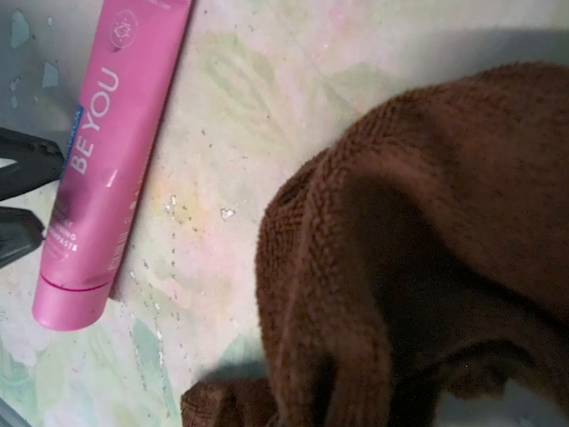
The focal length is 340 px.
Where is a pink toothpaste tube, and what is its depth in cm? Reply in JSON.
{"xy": [146, 10], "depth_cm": 12.5}
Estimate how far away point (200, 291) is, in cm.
14.6
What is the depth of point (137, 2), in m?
0.125
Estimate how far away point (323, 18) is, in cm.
10.8
